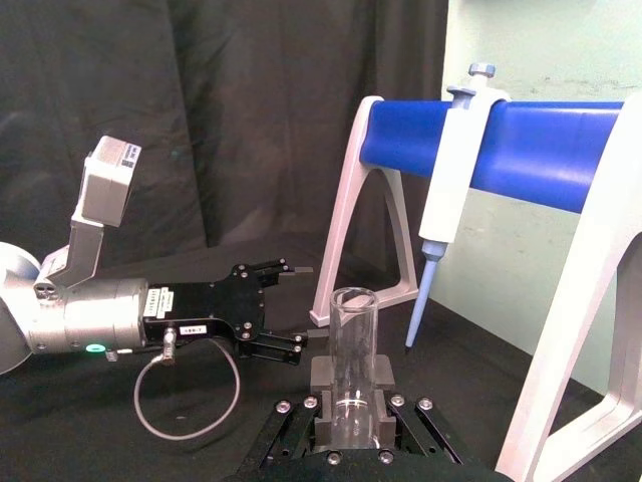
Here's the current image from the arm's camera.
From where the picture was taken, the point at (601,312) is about 25.7 inches away.
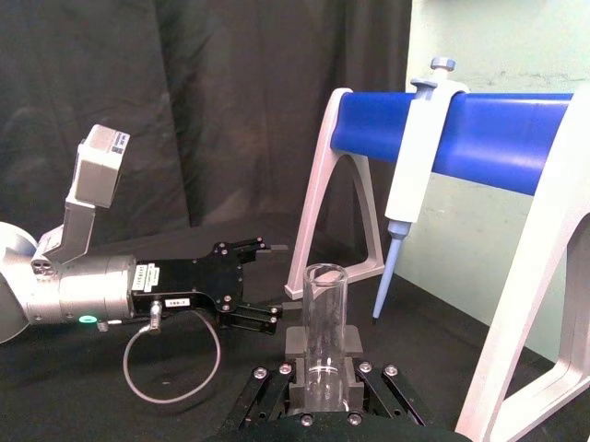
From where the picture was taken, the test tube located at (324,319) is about 5.5 inches away.
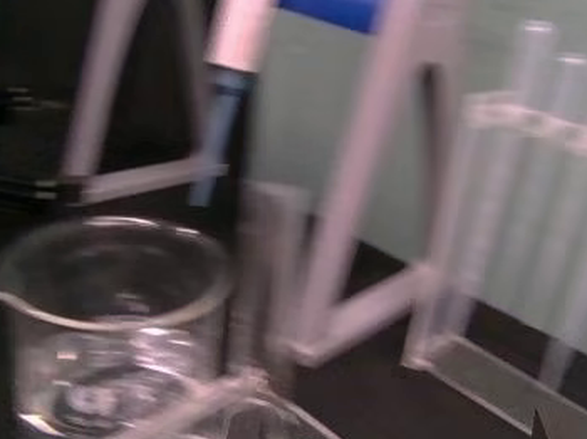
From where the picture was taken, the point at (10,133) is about 18.3 inches away.
